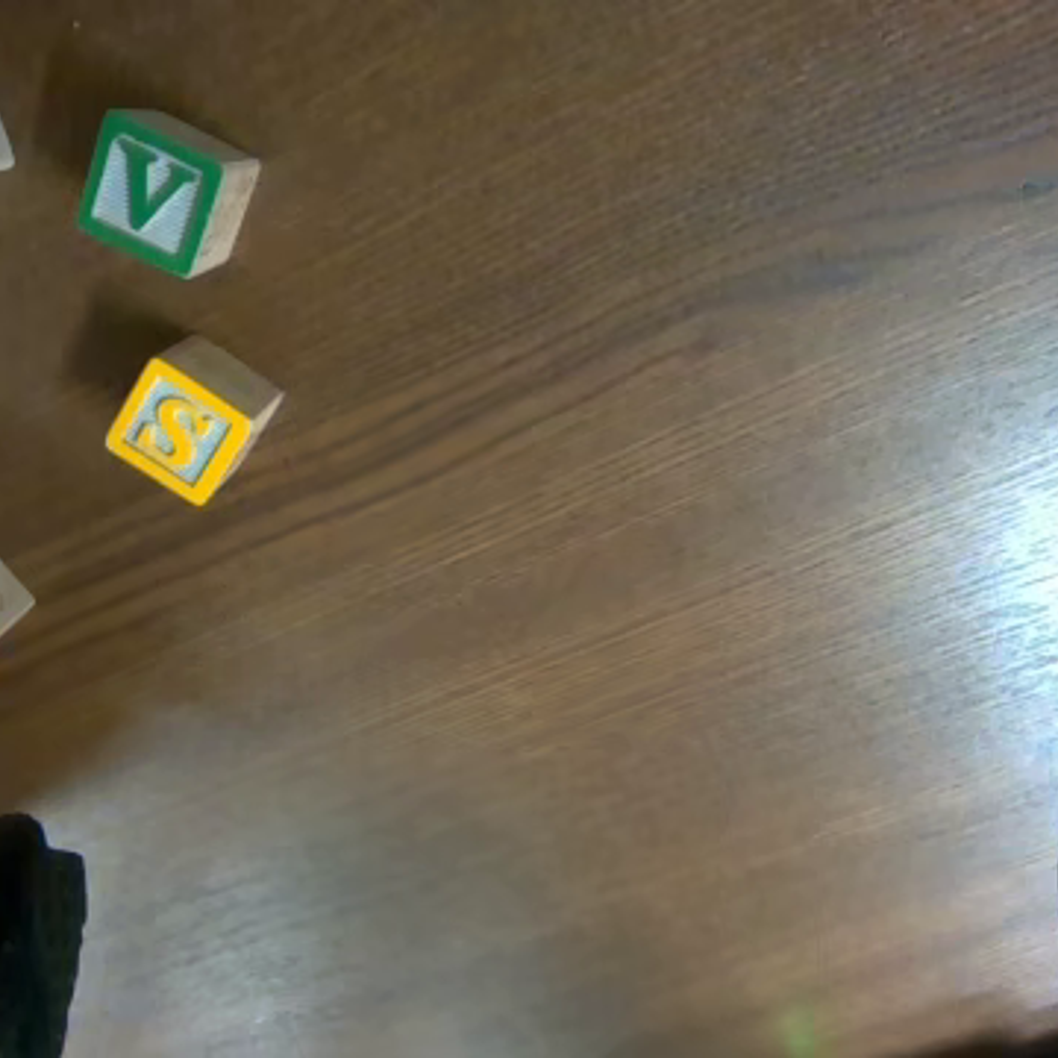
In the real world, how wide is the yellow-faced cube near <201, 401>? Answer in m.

0.032

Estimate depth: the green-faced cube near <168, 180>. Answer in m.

0.226

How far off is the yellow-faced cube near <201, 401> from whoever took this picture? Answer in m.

0.247

